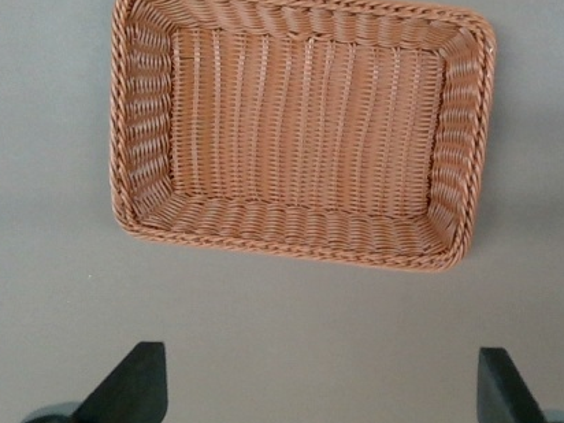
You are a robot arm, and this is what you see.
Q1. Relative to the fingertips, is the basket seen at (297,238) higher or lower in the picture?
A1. Higher

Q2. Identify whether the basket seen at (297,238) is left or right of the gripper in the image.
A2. Left

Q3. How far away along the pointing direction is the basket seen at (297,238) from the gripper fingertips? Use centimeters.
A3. 35.3 centimeters

